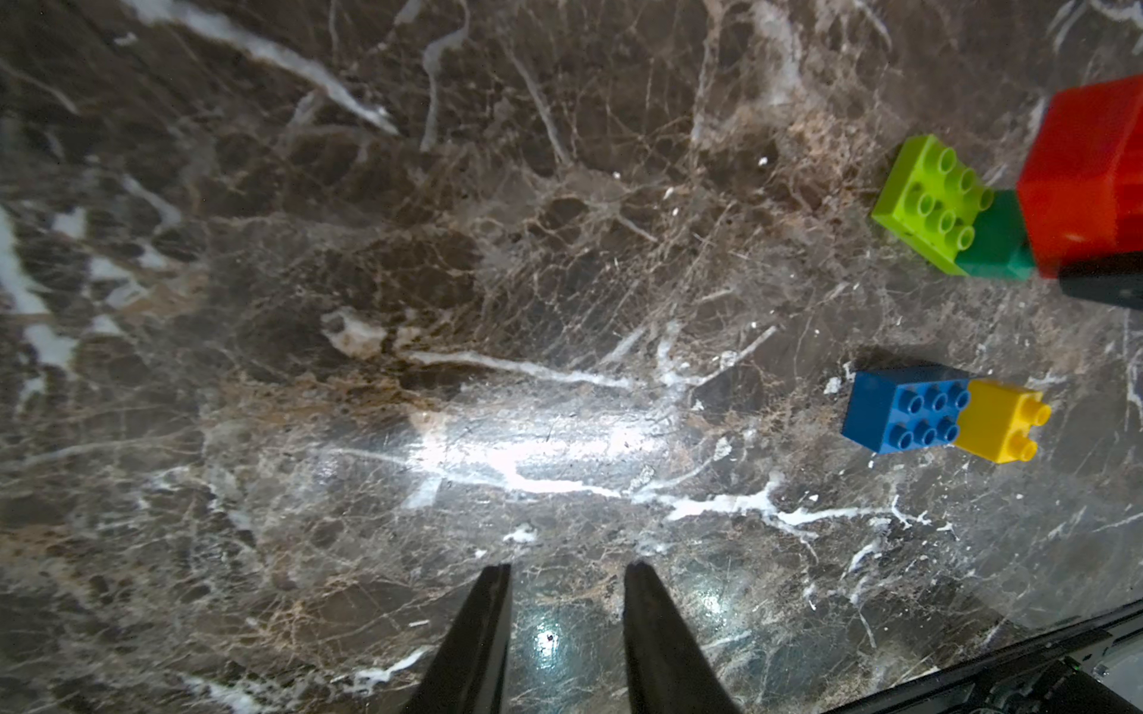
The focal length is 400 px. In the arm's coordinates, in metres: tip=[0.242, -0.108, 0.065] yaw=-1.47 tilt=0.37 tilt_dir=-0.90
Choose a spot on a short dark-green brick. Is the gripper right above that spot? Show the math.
Short dark-green brick: pixel (995, 242)
Where the gripper would land: (517, 461)
Error right in the picture ~ 0.196 m
Error up in the picture ~ 0.073 m
Picture right, in the arm's axes = (cos(yaw), sin(yaw)) = (cos(-1.47), sin(-1.47)) = (0.101, -0.995)
Picture up, in the arm's axes = (-sin(yaw), cos(yaw)) = (0.995, 0.101)
Move = error right * picture right + error up * picture up = 0.196 * (0.101, -0.995) + 0.073 * (0.995, 0.101) = (0.092, -0.188) m
Target = tip + move = (0.242, -0.108) + (0.092, -0.188) = (0.334, -0.296) m
Length of the move = sqrt(0.092**2 + (-0.188)**2) = 0.209 m
Lined up (within 0.02 m)? 0.209 >= 0.02, so no
